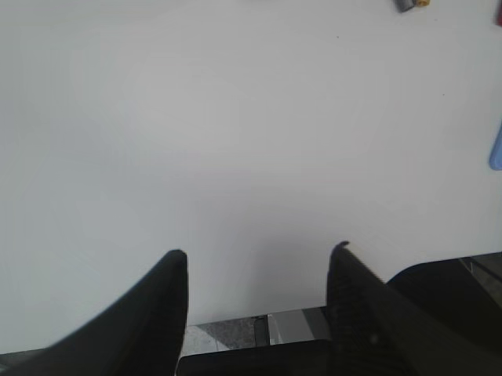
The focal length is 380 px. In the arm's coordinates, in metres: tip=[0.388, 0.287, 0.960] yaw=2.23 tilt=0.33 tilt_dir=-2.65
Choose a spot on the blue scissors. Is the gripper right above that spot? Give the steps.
Blue scissors: pixel (496, 150)
Where the gripper would land: (241, 203)
Offset right in the picture ≈ 0.213 m
Offset up in the picture ≈ 0.045 m
Picture right, in the arm's axes = (cos(yaw), sin(yaw)) = (cos(2.23), sin(2.23)) = (-0.612, 0.790)
Picture up, in the arm's axes = (-sin(yaw), cos(yaw)) = (-0.790, -0.612)
Move = offset right * picture right + offset up * picture up = 0.213 * (-0.612, 0.790) + 0.045 * (-0.790, -0.612) = (-0.166, 0.141) m
Target = tip + move = (0.388, 0.287) + (-0.166, 0.141) = (0.222, 0.428) m
Length of the move = sqrt((-0.166)^2 + 0.141^2) = 0.218 m
Lined up (within 0.02 m)? 0.218 >= 0.02, so no
